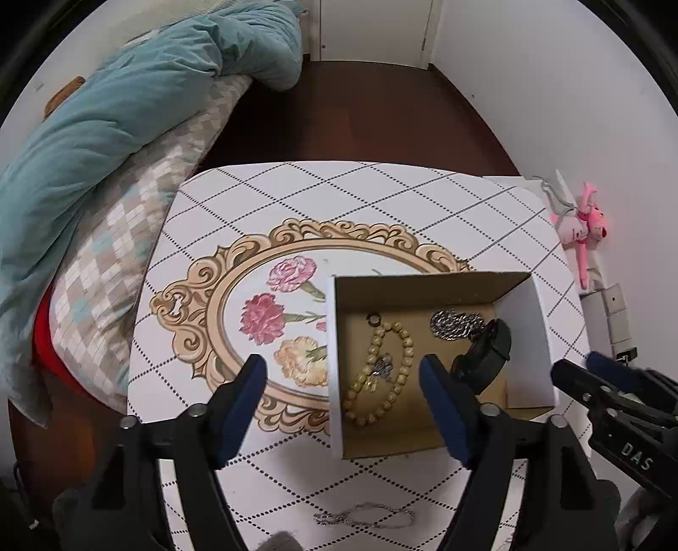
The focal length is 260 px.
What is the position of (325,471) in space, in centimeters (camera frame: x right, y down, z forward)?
(-1.3, 15.6, 18.2)

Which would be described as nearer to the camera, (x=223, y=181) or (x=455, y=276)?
(x=455, y=276)

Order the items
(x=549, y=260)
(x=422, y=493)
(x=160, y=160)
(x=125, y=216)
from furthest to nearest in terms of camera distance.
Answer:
(x=160, y=160) → (x=549, y=260) → (x=125, y=216) → (x=422, y=493)

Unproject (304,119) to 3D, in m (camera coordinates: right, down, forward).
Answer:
(-0.177, -0.800, 1.037)

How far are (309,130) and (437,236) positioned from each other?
100.4 cm

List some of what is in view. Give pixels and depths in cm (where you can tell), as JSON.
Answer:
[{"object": "cardboard box", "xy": [335, 373], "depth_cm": 14.9}, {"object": "silver chain", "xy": [456, 324]}, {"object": "black watch", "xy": [487, 360], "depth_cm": 17.4}, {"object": "tabletop", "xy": [382, 199], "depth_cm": 29.1}, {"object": "beaded bracelet", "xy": [382, 373]}, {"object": "teal duvet", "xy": [119, 119]}]

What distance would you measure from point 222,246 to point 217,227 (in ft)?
0.093

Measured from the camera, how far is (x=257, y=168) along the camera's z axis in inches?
12.05

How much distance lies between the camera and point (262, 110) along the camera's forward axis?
1071 mm

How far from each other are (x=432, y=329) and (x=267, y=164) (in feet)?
0.938

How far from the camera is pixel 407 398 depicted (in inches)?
8.15

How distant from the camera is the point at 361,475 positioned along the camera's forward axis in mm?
181

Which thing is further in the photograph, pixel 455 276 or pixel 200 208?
pixel 200 208

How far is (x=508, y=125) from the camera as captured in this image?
0.853m

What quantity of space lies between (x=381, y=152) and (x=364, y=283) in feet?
3.145

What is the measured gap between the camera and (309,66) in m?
1.370

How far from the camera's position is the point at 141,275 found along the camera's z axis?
0.261 metres

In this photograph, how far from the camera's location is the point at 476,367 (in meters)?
0.177
